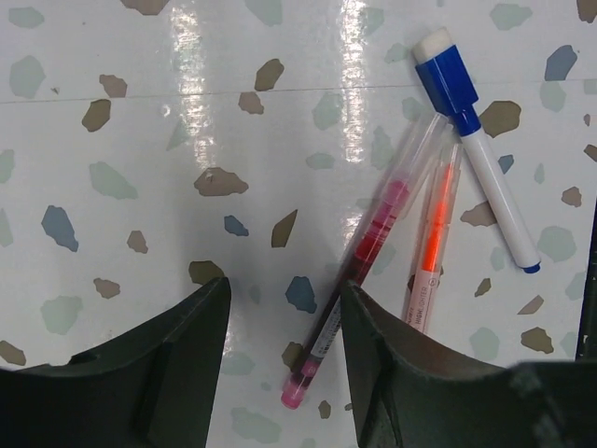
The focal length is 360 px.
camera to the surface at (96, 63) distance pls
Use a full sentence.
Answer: The image puts the surface at (96, 63) at a depth of 13.4 cm.
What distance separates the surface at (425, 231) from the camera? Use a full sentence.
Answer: The z-distance from the camera to the surface at (425, 231) is 15.7 cm.
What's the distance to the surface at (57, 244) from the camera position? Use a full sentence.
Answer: The distance between the camera and the surface at (57, 244) comes out to 14.6 cm.
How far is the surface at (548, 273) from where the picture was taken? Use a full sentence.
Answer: As far as I can tell, the surface at (548, 273) is 17.1 cm from the camera.
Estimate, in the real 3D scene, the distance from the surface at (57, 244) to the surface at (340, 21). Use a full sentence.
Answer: Between the surface at (57, 244) and the surface at (340, 21), the distance is 14.3 cm.
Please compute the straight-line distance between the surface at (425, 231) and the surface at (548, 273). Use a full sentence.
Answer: The Euclidean distance from the surface at (425, 231) to the surface at (548, 273) measures 6.8 cm.
